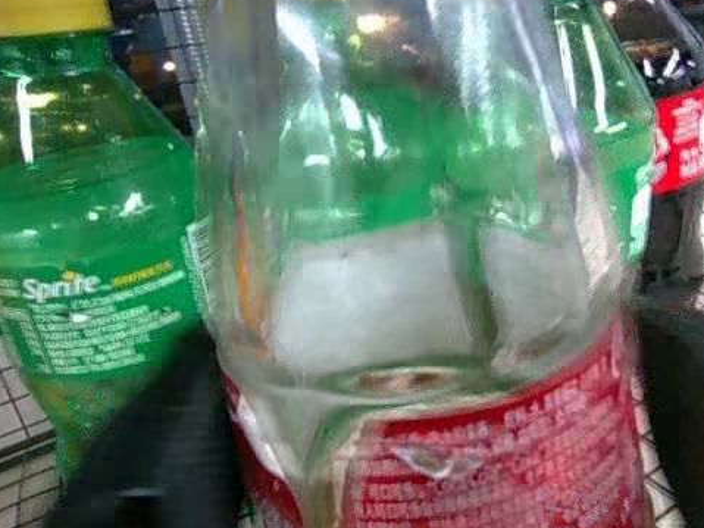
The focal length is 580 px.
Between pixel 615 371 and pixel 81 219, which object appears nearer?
pixel 615 371

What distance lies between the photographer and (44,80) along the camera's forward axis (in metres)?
0.137

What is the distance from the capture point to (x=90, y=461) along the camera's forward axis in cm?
6.6

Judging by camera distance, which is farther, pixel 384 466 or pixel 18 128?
pixel 18 128

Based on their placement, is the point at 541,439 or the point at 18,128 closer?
the point at 541,439

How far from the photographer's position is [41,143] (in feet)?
0.449

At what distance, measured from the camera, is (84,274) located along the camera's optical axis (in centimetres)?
13.4

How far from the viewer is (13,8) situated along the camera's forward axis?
0.419 feet

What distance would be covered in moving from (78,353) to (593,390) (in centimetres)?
11.9

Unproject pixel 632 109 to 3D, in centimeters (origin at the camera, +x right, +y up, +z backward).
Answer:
(8.1, 4.5, -16.2)

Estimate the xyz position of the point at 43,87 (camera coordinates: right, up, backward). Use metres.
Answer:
(-0.070, 0.040, -0.137)

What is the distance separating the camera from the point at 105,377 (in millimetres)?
144

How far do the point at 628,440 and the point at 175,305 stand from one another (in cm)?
10.7

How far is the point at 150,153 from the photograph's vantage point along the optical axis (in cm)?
14.3

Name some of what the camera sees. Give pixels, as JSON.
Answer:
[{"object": "glass bottle", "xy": [426, 287]}]

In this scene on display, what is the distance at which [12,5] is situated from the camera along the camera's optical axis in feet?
0.418
